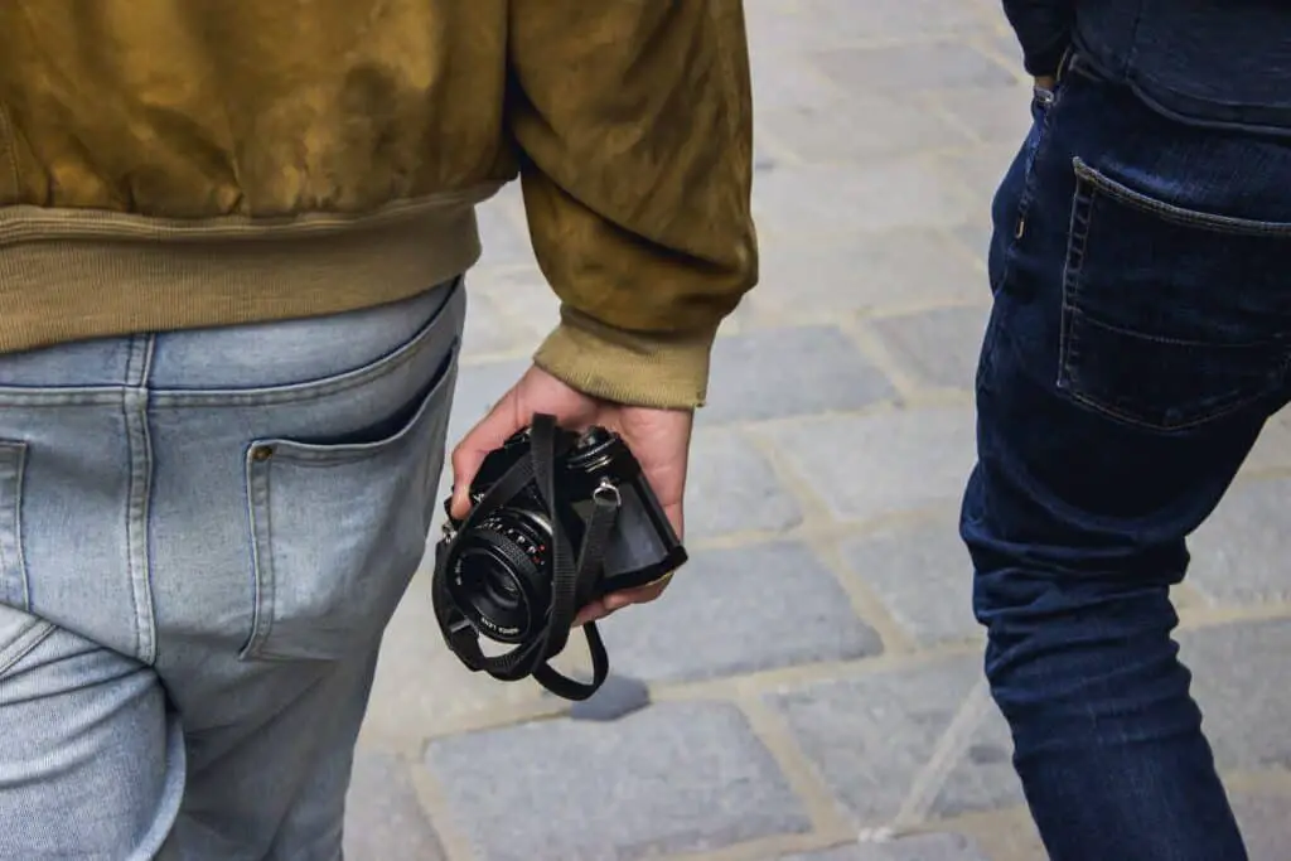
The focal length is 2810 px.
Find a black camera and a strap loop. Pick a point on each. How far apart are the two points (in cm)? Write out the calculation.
Black camera: at (549, 548), depth ≈ 153.3 cm
Strap loop: at (562, 574), depth ≈ 152.8 cm
Gap in the image plane ≈ 1.5 cm
Depth gap = 153.3 - 152.8 = 0.5 cm
Distance = sqrt(gap in the image plane^2 + depth gap^2) = sqrt(1.5^2 + 0.5^2) = 1.6 cm
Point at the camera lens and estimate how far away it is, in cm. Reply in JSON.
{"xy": [503, 576], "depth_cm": 154.4}
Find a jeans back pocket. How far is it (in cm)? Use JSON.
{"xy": [342, 528], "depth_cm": 144.8}
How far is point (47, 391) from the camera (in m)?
1.329
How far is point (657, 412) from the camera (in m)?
1.558
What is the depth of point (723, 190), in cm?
152.5
